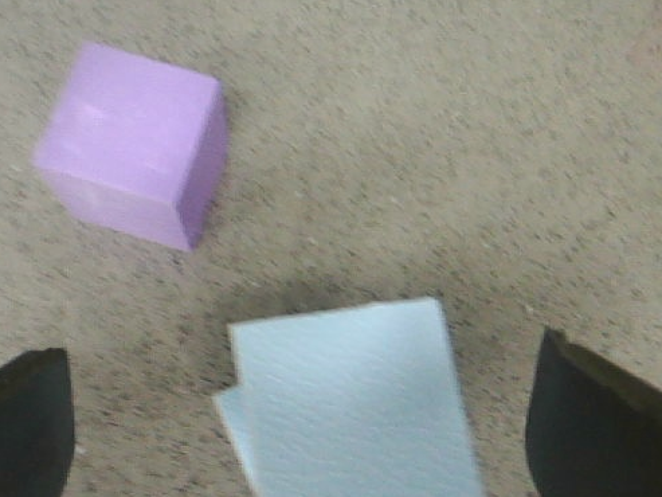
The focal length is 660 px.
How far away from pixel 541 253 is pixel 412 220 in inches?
2.54

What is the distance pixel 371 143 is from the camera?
1.113ft

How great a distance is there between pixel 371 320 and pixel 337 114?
178mm

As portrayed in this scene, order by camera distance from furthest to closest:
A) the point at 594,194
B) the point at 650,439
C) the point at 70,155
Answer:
the point at 594,194 → the point at 70,155 → the point at 650,439

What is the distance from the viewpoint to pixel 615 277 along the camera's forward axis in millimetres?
330

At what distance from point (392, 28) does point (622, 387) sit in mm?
311

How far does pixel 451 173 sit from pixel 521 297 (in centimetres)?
7.0

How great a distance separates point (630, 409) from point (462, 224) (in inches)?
10.01

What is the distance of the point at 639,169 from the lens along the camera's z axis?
350 mm

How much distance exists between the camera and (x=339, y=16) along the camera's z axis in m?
0.361

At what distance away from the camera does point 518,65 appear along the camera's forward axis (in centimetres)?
36.3

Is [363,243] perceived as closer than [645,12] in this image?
Yes

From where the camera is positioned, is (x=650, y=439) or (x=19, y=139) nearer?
(x=650, y=439)

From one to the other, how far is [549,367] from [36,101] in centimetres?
30.5

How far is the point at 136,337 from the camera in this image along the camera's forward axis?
29.5cm

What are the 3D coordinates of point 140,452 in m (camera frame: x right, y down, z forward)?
(-0.081, 0.087, 0.280)

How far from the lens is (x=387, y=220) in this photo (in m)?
0.326

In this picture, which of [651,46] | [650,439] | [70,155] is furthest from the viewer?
[651,46]

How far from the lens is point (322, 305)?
0.309 metres

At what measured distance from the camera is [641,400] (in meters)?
0.080

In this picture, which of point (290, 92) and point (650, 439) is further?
point (290, 92)

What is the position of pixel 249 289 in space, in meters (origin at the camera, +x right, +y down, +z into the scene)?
(-0.039, 0.019, 0.308)

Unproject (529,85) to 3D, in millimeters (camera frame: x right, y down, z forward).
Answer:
(107, -88, 360)
